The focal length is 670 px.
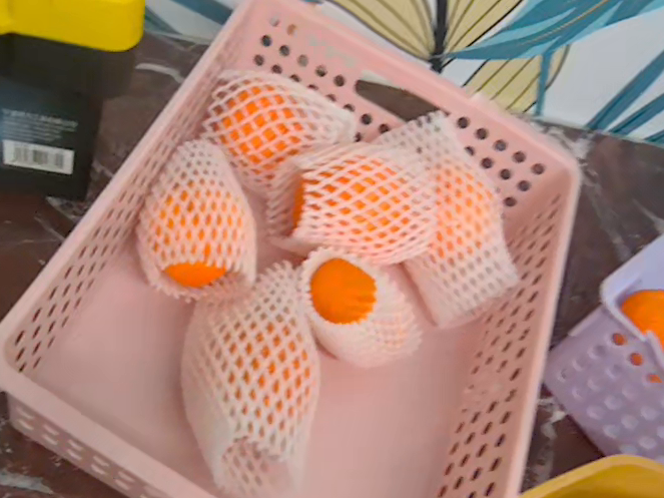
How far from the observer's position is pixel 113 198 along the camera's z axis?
1.148ft

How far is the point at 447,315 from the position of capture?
48.3cm

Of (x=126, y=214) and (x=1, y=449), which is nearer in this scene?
(x=1, y=449)

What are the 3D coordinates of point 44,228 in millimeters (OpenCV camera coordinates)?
(-187, -14, 417)

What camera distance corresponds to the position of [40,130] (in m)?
0.381

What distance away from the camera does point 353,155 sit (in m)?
0.440

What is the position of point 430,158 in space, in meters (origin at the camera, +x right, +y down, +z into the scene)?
(0.059, -0.053, 0.503)

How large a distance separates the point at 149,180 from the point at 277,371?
5.78 inches

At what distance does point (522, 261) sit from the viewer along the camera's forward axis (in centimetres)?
50.6

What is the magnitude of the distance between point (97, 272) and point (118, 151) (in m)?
0.120

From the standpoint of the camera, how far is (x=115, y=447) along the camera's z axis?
274 mm

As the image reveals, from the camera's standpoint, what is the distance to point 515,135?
52.1cm

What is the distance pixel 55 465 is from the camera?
33.4cm

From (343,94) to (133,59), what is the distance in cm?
21.1

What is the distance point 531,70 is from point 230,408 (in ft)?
1.585

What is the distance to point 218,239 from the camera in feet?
1.298

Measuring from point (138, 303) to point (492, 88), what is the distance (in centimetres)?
42.6

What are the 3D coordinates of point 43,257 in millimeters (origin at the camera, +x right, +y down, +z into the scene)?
(-184, 3, 405)

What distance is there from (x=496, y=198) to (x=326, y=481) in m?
0.213
